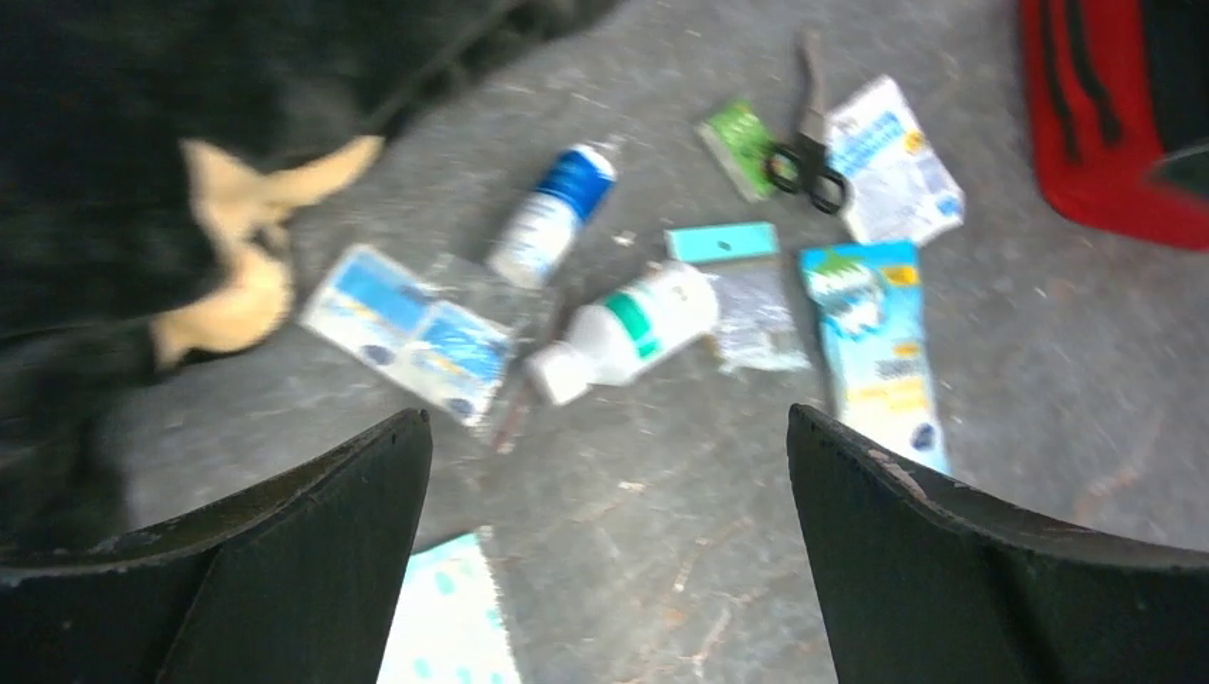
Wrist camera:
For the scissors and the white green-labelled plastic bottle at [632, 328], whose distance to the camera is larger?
The scissors
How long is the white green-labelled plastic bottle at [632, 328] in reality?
About 10.6 cm
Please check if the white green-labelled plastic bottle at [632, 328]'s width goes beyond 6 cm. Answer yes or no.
No
